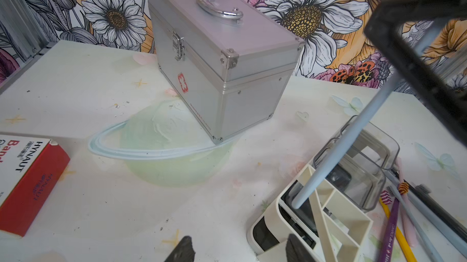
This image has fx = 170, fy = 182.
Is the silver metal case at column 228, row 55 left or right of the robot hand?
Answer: For the silver metal case at column 228, row 55, it's left.
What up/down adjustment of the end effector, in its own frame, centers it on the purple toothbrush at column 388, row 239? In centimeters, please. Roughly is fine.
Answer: The gripper's vertical error to the purple toothbrush at column 388, row 239, expressed in its own frame, is 16 centimeters down.
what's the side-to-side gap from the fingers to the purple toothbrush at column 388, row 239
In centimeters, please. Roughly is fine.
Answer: Probably 24 centimeters to the right.
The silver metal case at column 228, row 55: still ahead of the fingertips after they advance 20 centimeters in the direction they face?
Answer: nope
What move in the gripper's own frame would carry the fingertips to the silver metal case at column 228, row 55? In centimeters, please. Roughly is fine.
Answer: Move 1 centimeter to the left, 9 centimeters up and 17 centimeters forward.
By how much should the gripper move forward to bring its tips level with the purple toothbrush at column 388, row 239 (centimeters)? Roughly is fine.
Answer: I'd say 12 centimeters.
